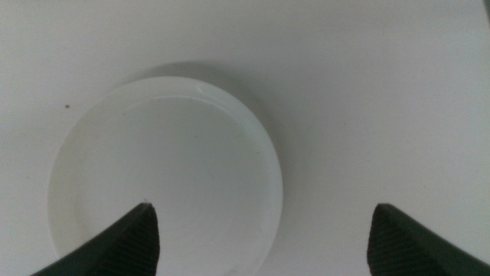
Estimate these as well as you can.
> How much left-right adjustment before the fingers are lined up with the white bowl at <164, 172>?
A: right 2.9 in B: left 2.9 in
B
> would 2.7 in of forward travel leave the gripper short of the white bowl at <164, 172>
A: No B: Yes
B
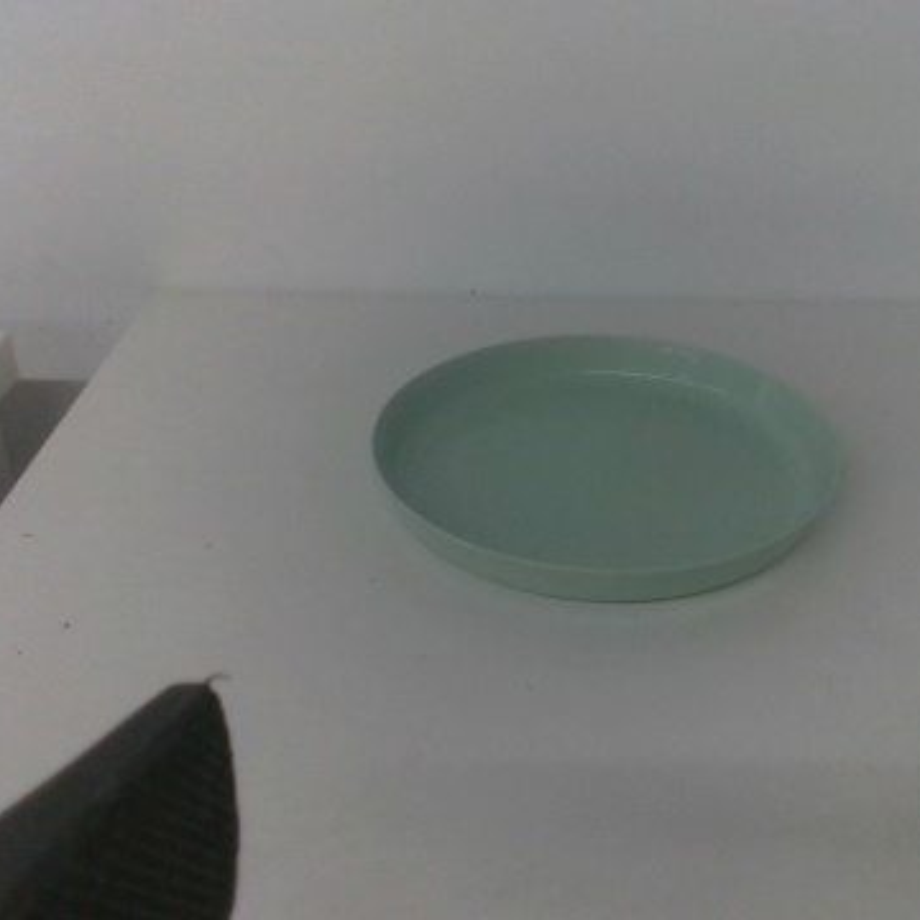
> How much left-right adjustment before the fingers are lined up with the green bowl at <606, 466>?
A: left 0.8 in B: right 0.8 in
B
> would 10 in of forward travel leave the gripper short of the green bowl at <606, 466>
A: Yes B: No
A
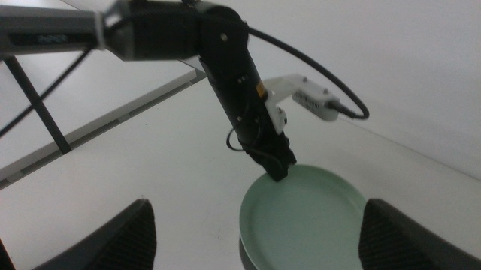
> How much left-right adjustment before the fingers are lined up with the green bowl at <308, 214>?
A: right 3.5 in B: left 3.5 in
A
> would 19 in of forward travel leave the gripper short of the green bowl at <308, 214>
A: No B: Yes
A
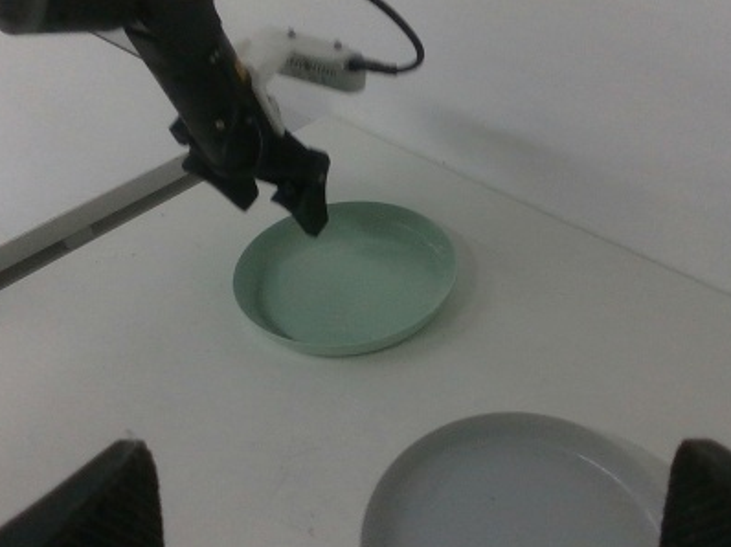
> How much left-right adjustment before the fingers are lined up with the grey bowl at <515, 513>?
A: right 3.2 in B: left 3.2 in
A
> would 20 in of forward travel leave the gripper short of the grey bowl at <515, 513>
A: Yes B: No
B
